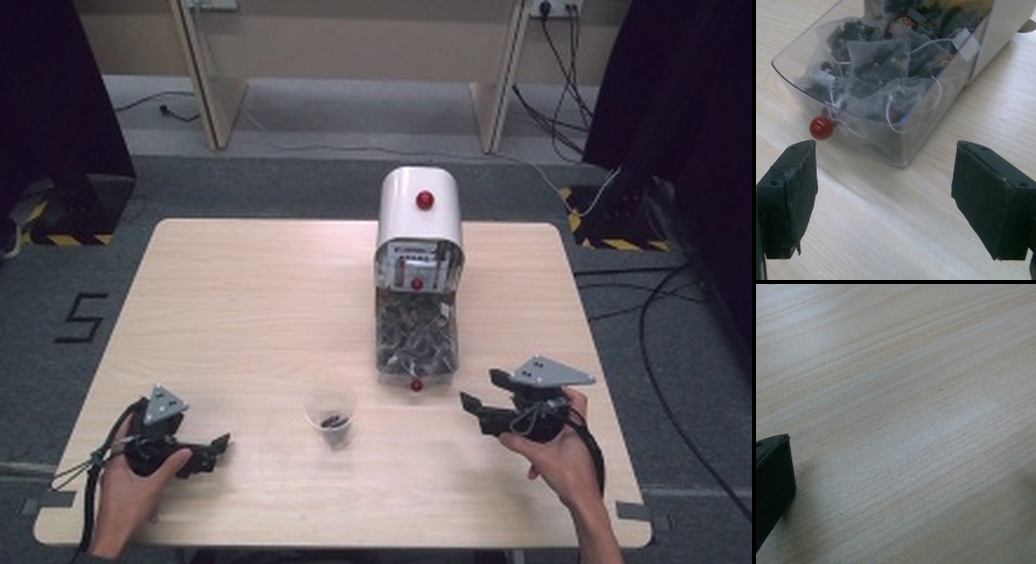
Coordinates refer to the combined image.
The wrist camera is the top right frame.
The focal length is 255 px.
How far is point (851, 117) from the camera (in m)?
0.164
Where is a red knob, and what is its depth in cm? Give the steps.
Pixel: (820, 127)
Opposite edges: (810, 127), (833, 127)
Span in pixels = 833 − 810 = 23 px
True span ≈ 1.7 cm
Distance from the camera = focal length × true span / span in pixels = 255 × 1.7 / 23 = 18.8 cm
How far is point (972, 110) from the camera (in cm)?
23.4
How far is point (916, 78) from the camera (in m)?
0.199
